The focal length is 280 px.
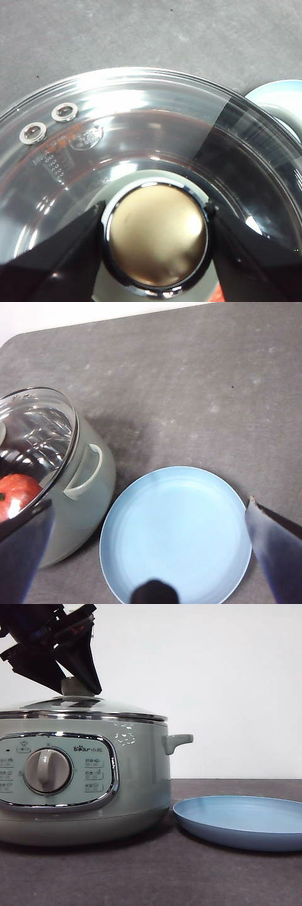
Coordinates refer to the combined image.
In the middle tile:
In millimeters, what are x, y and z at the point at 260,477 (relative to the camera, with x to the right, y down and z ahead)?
(153, 35, 396)

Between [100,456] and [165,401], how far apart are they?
0.238m

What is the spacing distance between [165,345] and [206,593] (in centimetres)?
52.0

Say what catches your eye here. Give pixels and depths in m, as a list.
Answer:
- lid [32,433]: 0.480 m
- steamer [86,491]: 0.341 m
- orange-red pumpkin [12,496]: 0.385 m
- plate [176,534]: 0.388 m

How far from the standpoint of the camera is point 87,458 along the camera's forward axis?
1.198ft

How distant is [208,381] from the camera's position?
21.24 inches

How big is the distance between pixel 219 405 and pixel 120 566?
30.6 centimetres

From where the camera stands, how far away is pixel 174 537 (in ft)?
1.268

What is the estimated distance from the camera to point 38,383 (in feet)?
2.429

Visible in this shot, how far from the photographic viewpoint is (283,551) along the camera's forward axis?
0.101m

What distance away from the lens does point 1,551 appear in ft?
0.293

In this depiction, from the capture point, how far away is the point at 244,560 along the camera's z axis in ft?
1.072

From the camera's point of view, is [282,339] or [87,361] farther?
[87,361]

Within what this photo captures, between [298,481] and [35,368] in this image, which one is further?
[35,368]

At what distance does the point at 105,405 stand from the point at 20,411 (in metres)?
0.183

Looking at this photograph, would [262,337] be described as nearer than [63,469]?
No

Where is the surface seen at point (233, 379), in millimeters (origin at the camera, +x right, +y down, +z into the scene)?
(150, -134, 518)

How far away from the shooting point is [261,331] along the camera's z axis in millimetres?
567
